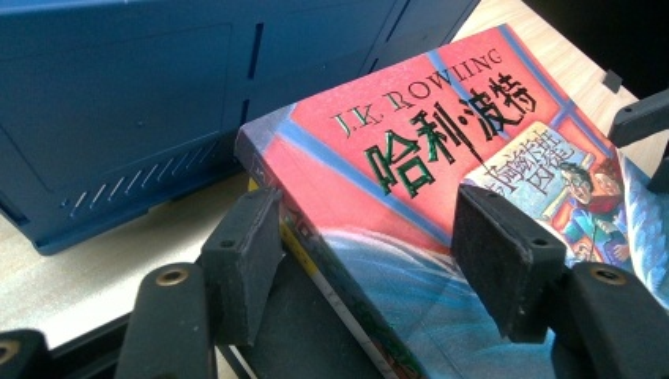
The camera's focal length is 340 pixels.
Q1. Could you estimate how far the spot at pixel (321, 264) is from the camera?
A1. 0.093 m

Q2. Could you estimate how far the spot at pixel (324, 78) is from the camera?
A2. 0.164 m

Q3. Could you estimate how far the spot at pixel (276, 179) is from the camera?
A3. 0.091 m

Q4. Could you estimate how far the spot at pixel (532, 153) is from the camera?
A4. 0.150 m

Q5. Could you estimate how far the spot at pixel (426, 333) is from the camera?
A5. 0.083 m

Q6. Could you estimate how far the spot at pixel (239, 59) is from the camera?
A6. 0.116 m

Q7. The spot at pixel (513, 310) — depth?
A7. 0.071 m

